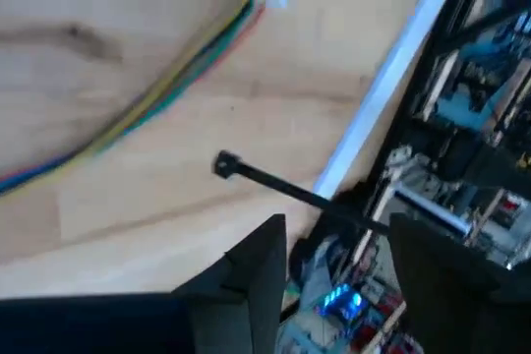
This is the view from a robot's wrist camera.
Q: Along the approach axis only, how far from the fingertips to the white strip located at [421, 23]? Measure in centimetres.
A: 35.5 cm.
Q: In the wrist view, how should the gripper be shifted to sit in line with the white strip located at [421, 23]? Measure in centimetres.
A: Right by 12.9 cm, up by 9.7 cm.
